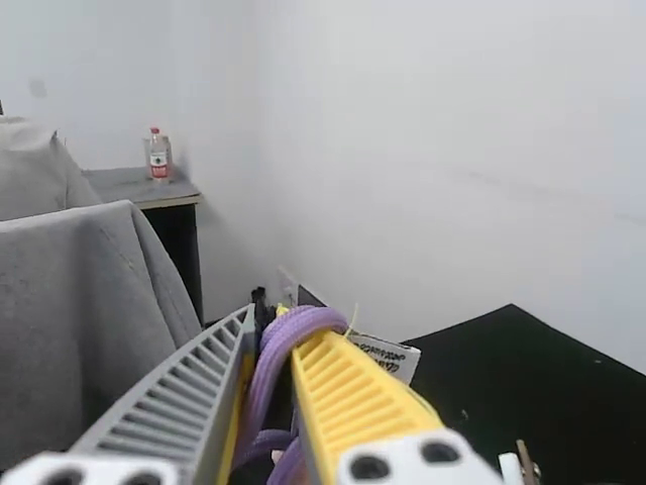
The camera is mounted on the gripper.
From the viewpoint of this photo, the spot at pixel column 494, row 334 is 84.2 cm away.
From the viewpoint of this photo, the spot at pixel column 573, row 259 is 77.4 cm away.
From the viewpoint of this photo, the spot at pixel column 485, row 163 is 91.3 cm away.
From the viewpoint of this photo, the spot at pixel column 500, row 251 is 91.4 cm away.
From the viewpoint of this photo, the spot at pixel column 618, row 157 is 68.3 cm away.
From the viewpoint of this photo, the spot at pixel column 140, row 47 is 190.6 cm away.
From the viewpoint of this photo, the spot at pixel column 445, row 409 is 66.0 cm away.
